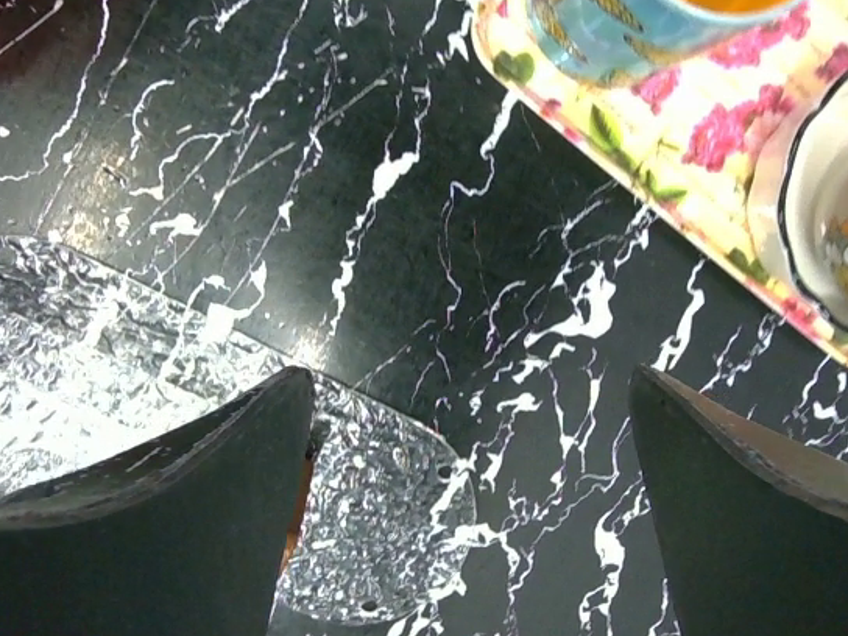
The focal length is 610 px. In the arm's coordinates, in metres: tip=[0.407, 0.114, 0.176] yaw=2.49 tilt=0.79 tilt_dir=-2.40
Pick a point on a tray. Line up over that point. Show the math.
Tray: pixel (680, 134)
Going straight down, the gripper lands at: (420, 312)
Offset right in the image: about 0.135 m
Offset up in the image: about 0.089 m
Image right, in the arm's axes = (cos(yaw), sin(yaw)) = (cos(2.49), sin(2.49)) = (-0.795, 0.606)
Image up, in the arm's axes = (-sin(yaw), cos(yaw)) = (-0.606, -0.795)
Move = offset right * image right + offset up * image up = 0.135 * (-0.795, 0.606) + 0.089 * (-0.606, -0.795) = (-0.161, 0.011) m
Target = tip + move = (0.407, 0.114) + (-0.161, 0.011) = (0.246, 0.125) m
Distance to move = sqrt((-0.161)^2 + 0.011^2) = 0.161 m
Lined up before moving (within 0.02 m)? 0.161 >= 0.02, so no
